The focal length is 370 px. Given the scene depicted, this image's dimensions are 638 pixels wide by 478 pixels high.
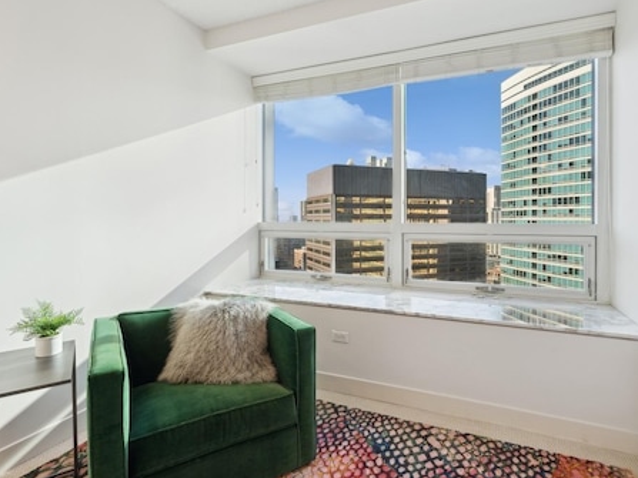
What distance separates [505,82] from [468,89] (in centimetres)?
26

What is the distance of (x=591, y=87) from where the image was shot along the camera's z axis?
235 cm

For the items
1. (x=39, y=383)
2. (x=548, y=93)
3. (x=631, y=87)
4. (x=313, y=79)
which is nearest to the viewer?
(x=39, y=383)

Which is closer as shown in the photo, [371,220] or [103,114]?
[103,114]

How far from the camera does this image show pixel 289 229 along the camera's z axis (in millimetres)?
3437

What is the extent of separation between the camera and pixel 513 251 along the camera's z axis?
2634mm

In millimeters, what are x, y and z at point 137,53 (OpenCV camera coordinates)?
(-1141, -1181, 2339)

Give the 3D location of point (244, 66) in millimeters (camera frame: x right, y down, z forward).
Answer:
(-630, -1494, 3136)

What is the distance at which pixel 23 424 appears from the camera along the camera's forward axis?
1936mm

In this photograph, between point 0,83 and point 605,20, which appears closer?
point 0,83

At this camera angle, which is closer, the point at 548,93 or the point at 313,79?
the point at 548,93

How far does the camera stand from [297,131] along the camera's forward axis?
3385 mm

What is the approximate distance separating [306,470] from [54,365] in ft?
3.93

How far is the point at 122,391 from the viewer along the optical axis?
133 cm

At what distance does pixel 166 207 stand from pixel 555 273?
2753 mm

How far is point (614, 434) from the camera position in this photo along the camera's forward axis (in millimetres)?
1836

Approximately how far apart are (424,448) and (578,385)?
87cm

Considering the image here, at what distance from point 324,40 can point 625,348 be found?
104 inches

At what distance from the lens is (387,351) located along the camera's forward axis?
237 cm

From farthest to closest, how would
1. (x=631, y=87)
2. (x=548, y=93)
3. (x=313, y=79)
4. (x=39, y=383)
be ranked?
1. (x=313, y=79)
2. (x=548, y=93)
3. (x=631, y=87)
4. (x=39, y=383)

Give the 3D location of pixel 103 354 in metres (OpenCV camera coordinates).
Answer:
(-0.81, 0.44, 1.47)

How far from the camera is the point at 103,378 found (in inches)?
51.0

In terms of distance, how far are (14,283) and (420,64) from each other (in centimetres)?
283
